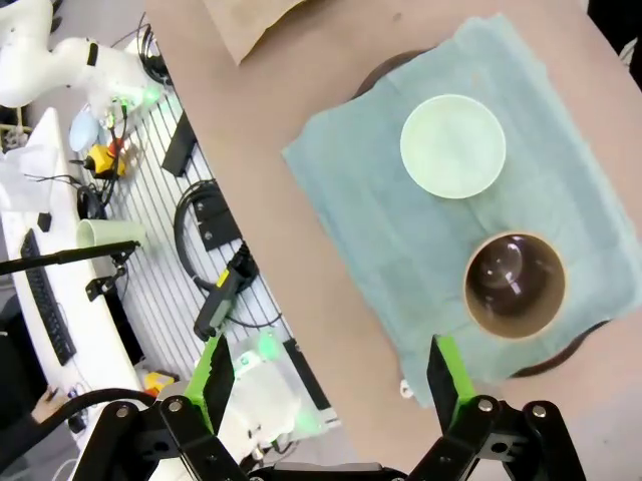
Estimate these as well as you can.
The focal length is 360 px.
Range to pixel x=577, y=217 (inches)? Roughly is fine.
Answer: 14 inches.
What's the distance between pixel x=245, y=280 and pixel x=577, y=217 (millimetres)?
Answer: 556 millimetres.
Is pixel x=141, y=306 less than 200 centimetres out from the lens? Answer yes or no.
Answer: Yes.
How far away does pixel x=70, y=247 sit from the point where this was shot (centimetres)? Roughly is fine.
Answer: 83 centimetres.
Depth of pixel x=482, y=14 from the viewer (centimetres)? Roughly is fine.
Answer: 38 centimetres.
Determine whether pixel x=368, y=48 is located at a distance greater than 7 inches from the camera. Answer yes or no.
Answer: Yes.
